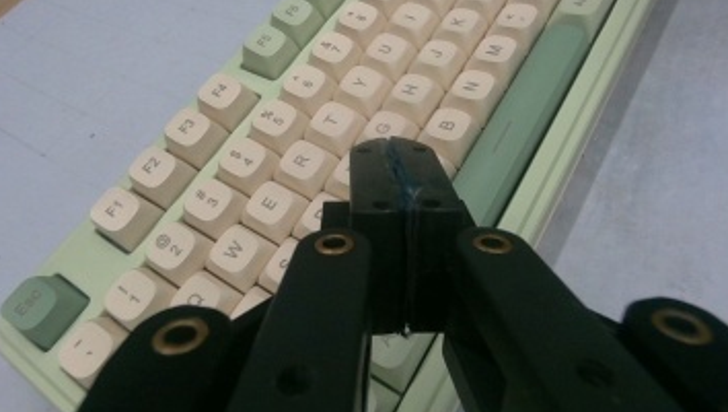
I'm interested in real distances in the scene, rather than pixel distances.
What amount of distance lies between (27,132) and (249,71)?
0.153 meters

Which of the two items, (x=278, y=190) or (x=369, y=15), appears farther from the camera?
(x=369, y=15)

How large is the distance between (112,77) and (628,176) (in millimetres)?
265

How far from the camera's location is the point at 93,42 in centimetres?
27.7

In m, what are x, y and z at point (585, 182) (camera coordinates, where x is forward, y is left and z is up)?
(0.160, -0.080, 0.009)

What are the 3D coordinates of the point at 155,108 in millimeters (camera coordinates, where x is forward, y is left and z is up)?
(233, 109, 51)

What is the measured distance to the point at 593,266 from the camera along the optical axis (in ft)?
0.476

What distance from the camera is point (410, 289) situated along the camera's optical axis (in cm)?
8.8

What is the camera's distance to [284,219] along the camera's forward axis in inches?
5.69

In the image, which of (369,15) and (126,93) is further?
(126,93)

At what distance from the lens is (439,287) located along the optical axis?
88mm

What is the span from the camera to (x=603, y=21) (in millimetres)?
171

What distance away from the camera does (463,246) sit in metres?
0.078

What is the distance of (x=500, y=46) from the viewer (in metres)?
0.162

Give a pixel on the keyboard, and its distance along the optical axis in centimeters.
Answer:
[237,122], 17.0 centimeters

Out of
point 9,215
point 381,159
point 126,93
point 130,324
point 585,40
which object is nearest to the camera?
point 381,159

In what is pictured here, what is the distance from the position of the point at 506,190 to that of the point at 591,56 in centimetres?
6.6

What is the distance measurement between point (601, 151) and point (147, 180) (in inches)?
6.47
